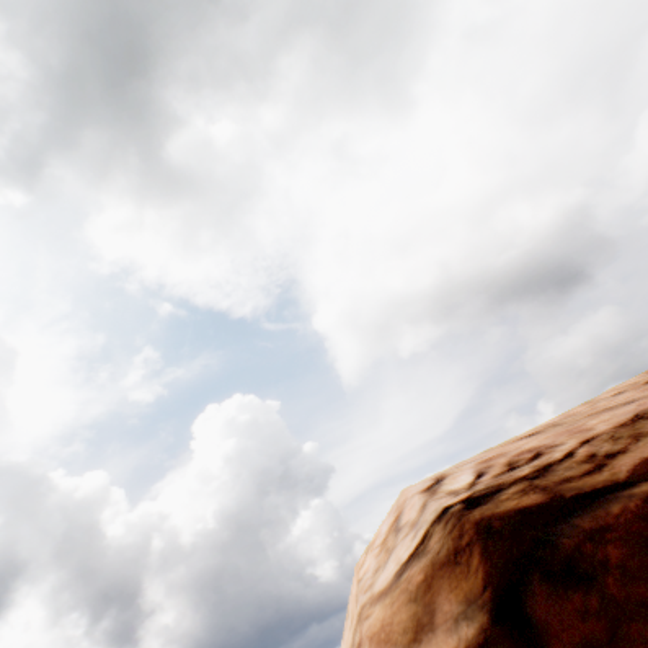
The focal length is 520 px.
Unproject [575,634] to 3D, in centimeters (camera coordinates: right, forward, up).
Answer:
(109, 225, -137)

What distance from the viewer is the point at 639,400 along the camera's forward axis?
16.5 feet

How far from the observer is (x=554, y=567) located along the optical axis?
2.46 m

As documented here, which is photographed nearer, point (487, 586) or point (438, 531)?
point (487, 586)

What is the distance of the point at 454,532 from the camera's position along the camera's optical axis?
280cm

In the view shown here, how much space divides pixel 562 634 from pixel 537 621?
0.10 m

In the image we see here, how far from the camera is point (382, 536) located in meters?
4.02

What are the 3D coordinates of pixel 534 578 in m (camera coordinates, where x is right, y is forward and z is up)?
(0.99, 2.46, -1.23)

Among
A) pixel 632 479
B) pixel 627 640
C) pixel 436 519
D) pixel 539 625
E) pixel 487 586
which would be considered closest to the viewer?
pixel 627 640

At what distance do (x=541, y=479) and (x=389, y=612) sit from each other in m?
1.20

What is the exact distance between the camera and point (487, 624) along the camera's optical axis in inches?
94.7

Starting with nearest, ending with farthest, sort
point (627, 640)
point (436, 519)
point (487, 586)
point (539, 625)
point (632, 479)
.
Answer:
1. point (627, 640)
2. point (539, 625)
3. point (487, 586)
4. point (632, 479)
5. point (436, 519)

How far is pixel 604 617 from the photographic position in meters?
2.25

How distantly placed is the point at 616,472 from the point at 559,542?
0.74 metres

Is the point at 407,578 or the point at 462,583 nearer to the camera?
the point at 462,583

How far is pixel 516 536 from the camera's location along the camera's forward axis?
263cm

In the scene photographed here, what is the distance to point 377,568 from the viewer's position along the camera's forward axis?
11.6ft

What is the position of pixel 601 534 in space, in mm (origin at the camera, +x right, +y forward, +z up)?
(1314, 2519, -1028)

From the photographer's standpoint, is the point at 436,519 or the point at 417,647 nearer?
the point at 417,647

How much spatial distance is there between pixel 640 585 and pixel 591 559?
20 cm

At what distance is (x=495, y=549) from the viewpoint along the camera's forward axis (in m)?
2.62

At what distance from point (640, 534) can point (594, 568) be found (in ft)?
0.93

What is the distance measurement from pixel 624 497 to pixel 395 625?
1363mm
